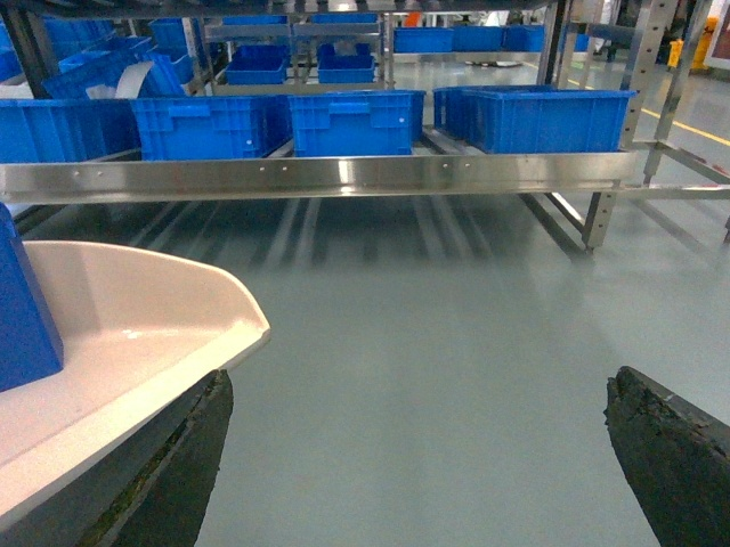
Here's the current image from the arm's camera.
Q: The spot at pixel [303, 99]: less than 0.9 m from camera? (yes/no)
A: No
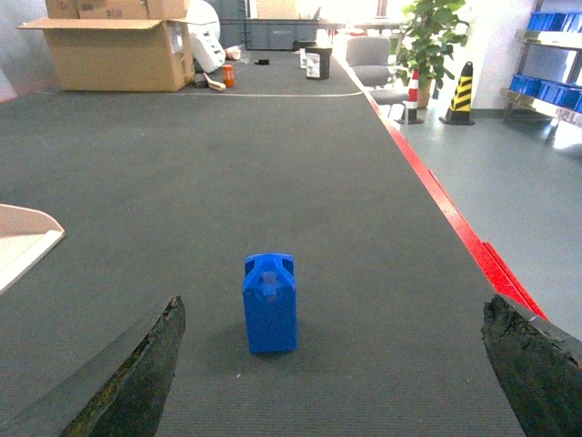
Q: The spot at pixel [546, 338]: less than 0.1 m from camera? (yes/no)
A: Yes
